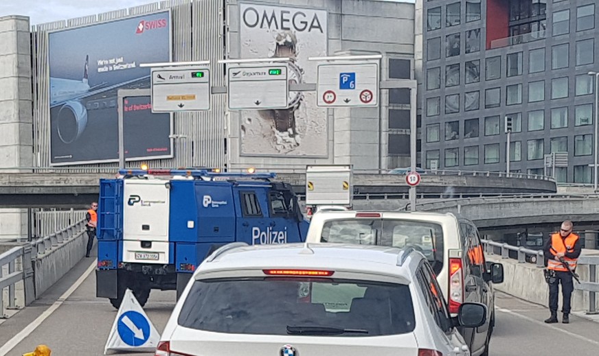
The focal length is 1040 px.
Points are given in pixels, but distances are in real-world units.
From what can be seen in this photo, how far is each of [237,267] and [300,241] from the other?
1520cm

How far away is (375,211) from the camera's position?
10946mm

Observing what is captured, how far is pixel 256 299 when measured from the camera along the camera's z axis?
5137 millimetres

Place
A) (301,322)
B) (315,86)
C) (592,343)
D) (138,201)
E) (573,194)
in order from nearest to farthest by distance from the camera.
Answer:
(301,322) → (592,343) → (138,201) → (315,86) → (573,194)

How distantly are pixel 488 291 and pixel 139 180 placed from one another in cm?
724

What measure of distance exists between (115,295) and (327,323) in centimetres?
1323

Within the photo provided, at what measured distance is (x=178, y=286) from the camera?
17187mm

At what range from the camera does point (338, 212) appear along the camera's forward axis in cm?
1110

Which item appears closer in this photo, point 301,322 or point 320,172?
point 301,322

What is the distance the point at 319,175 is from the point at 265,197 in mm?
25016

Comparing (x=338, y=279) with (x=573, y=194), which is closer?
(x=338, y=279)

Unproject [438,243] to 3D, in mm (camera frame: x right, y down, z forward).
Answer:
(1449, 680, 10836)

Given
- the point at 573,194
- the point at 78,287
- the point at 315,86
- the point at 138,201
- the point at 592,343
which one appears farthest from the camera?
the point at 573,194

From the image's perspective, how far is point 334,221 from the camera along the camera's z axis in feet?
36.4

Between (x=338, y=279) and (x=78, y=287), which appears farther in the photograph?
(x=78, y=287)

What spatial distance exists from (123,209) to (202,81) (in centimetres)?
2005

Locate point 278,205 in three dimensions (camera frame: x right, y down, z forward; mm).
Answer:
(-402, 527, 19937)

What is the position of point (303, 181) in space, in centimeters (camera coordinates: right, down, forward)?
(32, 25, 7469)

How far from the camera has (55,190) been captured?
67682 mm

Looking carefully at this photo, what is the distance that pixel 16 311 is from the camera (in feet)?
58.0

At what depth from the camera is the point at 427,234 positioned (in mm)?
10836

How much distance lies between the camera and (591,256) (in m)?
18.2

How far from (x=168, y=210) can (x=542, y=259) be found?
818cm
